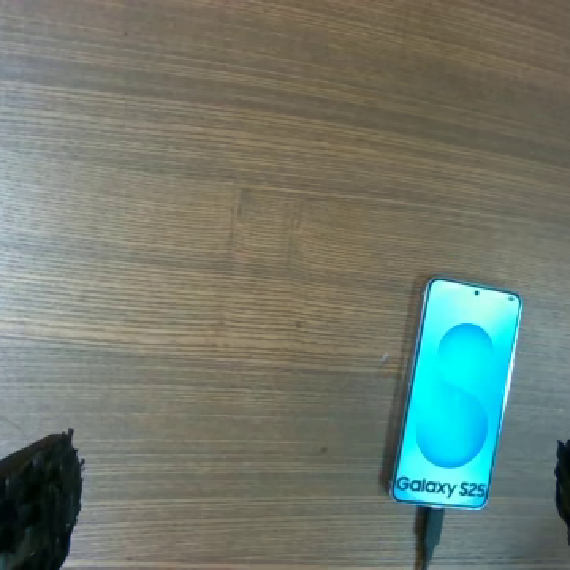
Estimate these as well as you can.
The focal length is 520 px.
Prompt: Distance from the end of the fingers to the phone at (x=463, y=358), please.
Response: 25.5 centimetres

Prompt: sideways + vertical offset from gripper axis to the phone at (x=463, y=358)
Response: 8.8 centimetres to the right and 11.7 centimetres down

